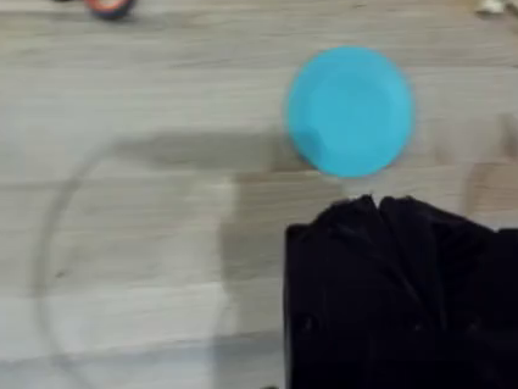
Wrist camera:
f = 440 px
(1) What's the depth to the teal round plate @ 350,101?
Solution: approximately 0.396 m
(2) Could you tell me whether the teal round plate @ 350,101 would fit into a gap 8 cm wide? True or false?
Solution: false
